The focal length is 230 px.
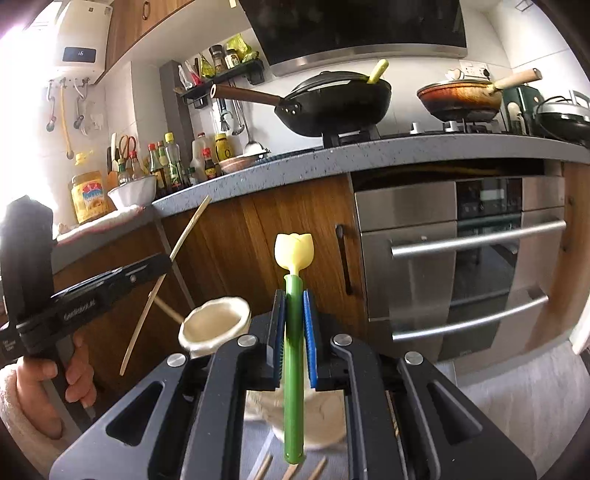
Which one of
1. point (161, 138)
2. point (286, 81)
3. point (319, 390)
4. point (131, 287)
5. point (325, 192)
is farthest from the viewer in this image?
point (161, 138)

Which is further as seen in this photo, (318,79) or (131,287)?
(318,79)

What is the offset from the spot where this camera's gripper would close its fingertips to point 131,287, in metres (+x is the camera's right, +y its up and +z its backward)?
(-0.126, 0.001, -0.013)

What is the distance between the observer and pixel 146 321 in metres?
0.441

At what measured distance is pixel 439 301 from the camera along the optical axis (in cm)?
42.1

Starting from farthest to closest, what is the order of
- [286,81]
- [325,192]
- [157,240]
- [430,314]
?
[286,81] > [157,240] > [430,314] > [325,192]

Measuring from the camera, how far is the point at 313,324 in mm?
92

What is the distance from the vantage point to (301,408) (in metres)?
0.085

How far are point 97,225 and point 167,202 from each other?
17.8cm

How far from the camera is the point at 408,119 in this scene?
0.766 metres

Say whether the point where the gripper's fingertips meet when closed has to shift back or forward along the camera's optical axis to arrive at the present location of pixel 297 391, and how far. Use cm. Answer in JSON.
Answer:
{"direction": "back", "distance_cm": 3.9}

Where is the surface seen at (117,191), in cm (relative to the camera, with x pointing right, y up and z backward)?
(-54.9, 15.8, -54.5)

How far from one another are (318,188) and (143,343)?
20.57 inches

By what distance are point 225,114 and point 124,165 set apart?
0.497 meters

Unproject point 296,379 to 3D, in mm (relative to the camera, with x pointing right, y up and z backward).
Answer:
(2, -65, -94)

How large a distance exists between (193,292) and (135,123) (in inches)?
31.02

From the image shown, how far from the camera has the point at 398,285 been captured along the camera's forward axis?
17.01 inches

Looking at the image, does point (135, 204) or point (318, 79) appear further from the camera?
point (135, 204)

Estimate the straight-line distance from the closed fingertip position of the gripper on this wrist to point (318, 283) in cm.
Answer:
35.4

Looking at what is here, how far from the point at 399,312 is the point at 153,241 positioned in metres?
0.621

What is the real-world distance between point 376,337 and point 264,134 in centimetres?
89.2

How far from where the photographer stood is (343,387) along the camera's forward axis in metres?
0.066

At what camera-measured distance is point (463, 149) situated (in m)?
0.281

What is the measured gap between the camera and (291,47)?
66.2 cm

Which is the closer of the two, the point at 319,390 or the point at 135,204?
the point at 319,390

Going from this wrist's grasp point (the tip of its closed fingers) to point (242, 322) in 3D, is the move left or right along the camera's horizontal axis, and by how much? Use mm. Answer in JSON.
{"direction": "left", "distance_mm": 49}

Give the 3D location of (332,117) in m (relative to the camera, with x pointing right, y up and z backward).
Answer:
(0.102, 0.318, -0.514)
